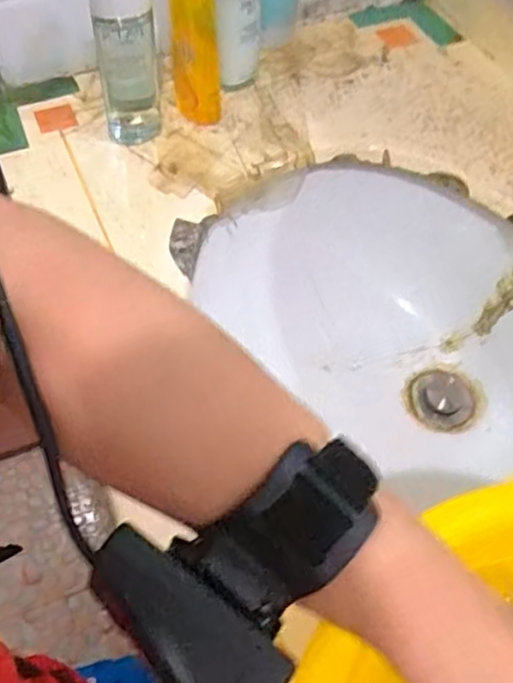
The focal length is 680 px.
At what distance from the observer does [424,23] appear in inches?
30.44

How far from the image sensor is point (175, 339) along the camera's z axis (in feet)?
0.693

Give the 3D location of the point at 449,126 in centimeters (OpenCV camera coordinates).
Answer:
(18.2, -20.5, 65.8)

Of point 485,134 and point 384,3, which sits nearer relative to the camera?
point 485,134

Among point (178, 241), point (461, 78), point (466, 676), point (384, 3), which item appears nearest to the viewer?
point (466, 676)

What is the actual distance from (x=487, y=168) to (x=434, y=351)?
190 millimetres

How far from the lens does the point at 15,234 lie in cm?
21.9

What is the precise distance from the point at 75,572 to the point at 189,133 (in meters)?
0.789

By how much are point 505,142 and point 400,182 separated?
10.7 cm

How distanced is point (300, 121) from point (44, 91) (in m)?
0.253

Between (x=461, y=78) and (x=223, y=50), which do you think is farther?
(x=461, y=78)

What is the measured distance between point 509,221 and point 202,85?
30.4cm

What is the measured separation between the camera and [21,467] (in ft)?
3.989

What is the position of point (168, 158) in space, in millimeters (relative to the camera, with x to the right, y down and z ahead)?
(-81, -167, 613)

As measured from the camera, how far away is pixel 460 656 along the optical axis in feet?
0.673

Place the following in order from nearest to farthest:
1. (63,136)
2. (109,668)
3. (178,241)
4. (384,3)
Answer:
1. (178,241)
2. (63,136)
3. (384,3)
4. (109,668)

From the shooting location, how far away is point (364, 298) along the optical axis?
0.706 metres

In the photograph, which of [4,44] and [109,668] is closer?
[4,44]

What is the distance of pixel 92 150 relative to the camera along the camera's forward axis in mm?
623

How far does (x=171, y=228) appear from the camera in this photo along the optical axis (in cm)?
56.5

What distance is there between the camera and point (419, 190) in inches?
25.21

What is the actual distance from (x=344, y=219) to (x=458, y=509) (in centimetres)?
39.2

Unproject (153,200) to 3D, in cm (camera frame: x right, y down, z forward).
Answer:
(-9.0, -12.4, 58.7)
